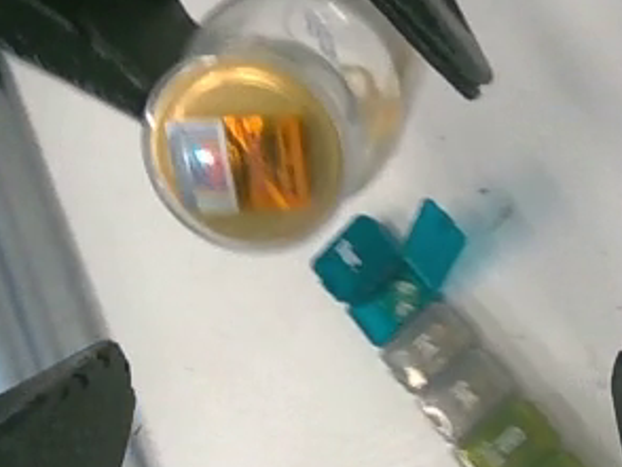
[request] In this image, which is closer: the spot at x=390, y=34 or the spot at x=187, y=411?
[reply] The nearer one is the spot at x=390, y=34.
[request] Camera-to-spot at x=419, y=241 range? Use centimetres.
[reply] Approximately 37.0 cm.
[request] Is the distance from the camera to the spot at x=576, y=389 smaller than the distance from the camera to the spot at x=168, y=47?
[reply] No.
[request] Which is at less depth: the spot at x=515, y=241 or the spot at x=119, y=106?
[reply] The spot at x=119, y=106, it seems.
